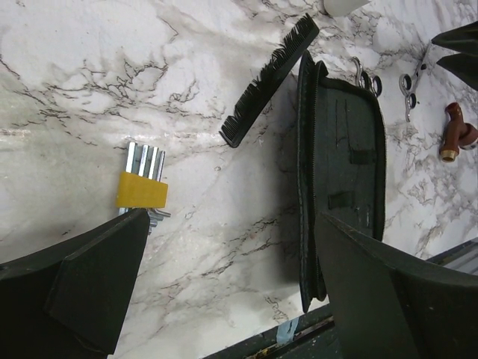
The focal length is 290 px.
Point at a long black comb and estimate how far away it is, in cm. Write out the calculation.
Position in the image: (259, 91)
Edges: (260, 73), (278, 86)
Size in the image = √((278 - 260)² + (86 - 73)²) = 22 px
Real size ≈ 2.1 cm
Distance = focal length · real size / size in the image = 290 · 2.1 / 22 = 27.7 cm
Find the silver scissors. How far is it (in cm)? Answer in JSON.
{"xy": [372, 84], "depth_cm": 37.3}
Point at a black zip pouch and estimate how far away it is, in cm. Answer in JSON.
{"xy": [340, 129], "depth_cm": 32.2}
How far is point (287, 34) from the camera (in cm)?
28.3
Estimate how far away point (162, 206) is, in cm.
20.4
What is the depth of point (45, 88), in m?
0.17
